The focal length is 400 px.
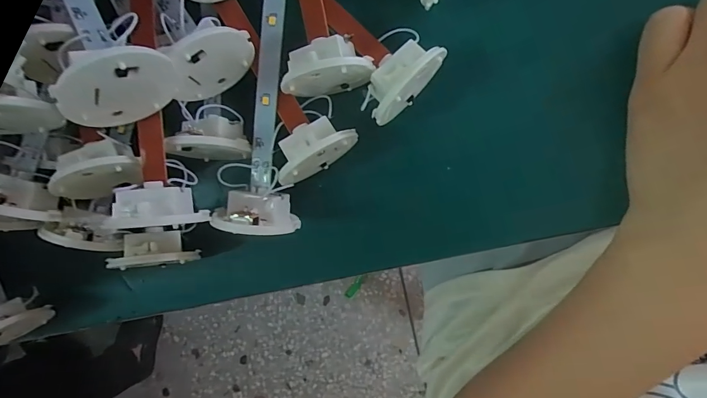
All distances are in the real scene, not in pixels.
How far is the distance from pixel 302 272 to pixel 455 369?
6.62 inches

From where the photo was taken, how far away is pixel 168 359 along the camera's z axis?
103.6 cm

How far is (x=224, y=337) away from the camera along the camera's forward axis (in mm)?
996

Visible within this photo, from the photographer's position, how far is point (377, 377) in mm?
970

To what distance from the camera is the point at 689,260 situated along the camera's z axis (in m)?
0.147

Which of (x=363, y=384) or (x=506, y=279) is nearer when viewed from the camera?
(x=506, y=279)

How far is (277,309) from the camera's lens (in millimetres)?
980

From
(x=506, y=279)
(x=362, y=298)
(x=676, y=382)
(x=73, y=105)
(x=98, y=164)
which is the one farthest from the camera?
(x=362, y=298)

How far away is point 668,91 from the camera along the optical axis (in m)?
0.150

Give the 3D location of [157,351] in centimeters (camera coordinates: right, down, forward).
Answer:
(-50.5, 39.3, 102.3)

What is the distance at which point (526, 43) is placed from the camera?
19.6cm

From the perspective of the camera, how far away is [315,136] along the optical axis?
0.162 m

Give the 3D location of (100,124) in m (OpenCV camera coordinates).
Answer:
(-0.092, -0.027, 0.144)

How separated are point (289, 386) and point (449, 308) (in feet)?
2.639

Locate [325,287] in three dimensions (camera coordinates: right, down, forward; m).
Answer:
(-0.066, 0.212, 0.956)

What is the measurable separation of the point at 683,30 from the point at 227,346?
105.6 cm

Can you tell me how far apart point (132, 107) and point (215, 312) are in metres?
0.949

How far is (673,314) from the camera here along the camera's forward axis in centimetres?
15.3

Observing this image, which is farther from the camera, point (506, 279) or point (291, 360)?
point (291, 360)

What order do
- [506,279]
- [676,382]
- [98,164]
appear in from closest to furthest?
[98,164], [676,382], [506,279]

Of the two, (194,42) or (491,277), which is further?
(491,277)

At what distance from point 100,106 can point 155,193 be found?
0.035 meters
